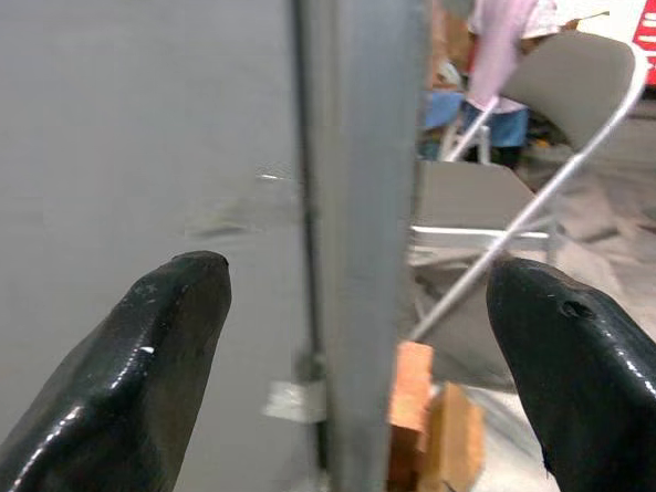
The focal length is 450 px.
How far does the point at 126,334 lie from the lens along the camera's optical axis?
66 millimetres

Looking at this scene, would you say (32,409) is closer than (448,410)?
Yes

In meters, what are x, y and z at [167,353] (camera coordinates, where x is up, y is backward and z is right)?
(-0.016, -0.067, -0.024)

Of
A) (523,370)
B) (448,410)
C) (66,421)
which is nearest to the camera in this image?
(66,421)

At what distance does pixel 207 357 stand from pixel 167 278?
0.064 feet

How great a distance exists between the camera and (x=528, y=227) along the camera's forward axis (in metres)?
0.90

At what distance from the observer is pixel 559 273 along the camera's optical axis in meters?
0.09

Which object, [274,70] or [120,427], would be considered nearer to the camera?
[120,427]

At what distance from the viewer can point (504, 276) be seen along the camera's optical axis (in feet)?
0.32

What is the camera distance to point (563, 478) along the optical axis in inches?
2.89

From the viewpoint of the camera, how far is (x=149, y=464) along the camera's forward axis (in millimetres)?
65

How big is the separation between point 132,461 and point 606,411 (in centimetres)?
6.7

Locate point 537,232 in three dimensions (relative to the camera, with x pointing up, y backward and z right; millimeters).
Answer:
(27, -915, 427)

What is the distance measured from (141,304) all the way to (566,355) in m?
0.07

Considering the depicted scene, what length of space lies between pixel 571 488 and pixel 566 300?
0.099 feet

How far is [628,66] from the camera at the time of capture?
801 mm

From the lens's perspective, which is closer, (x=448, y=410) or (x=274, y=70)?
(x=274, y=70)

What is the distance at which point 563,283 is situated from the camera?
82 mm

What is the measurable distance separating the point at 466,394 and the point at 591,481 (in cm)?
107.5

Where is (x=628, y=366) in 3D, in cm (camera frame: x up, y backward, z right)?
(-1.7, -6.2, 4.2)

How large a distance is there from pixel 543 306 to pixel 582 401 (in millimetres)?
17

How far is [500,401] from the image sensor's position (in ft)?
3.41

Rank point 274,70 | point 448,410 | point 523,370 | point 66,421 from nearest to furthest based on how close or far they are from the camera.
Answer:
point 66,421, point 523,370, point 274,70, point 448,410
